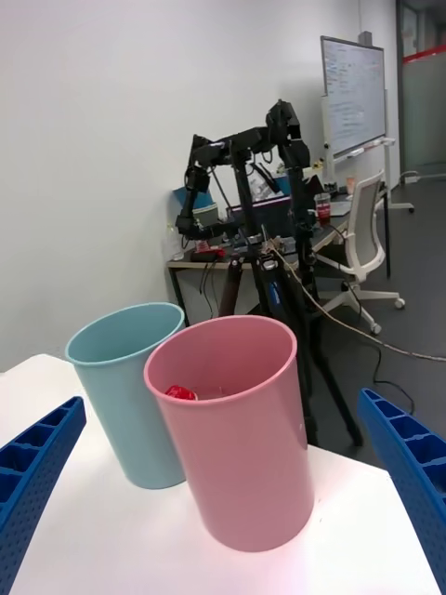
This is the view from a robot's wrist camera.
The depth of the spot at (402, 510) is 41.6 cm.
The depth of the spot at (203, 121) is 224.7 cm.
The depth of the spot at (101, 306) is 179.9 cm.
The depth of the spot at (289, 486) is 38.3 cm.
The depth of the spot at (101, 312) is 180.2 cm.
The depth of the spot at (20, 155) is 146.3 cm.
